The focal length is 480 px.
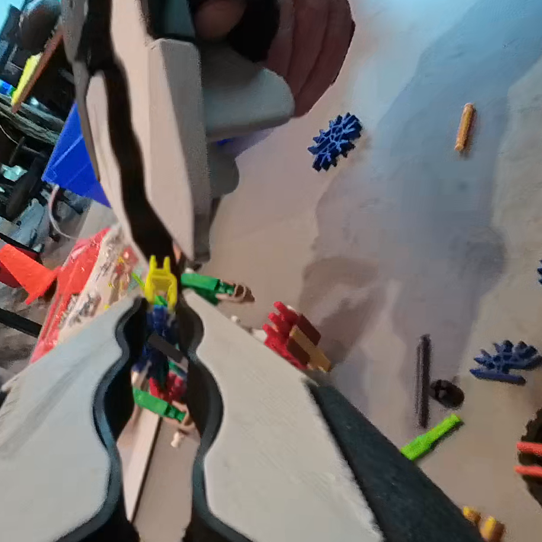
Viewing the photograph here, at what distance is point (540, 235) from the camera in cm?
21.8

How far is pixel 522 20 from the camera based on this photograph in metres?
0.288

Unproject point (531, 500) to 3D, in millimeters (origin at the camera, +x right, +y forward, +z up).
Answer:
(81, 168, -77)

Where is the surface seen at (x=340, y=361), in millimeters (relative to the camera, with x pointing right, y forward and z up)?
(32, 248, -48)

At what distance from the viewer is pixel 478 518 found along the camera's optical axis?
0.563 feet

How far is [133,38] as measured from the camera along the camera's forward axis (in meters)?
0.156

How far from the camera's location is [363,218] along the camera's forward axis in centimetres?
29.1

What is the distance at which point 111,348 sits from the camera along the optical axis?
0.100m

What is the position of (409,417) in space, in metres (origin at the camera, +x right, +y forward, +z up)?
(0.054, 0.209, -0.063)

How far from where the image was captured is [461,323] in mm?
219

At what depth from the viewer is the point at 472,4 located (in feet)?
1.053

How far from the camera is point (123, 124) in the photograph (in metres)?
0.191
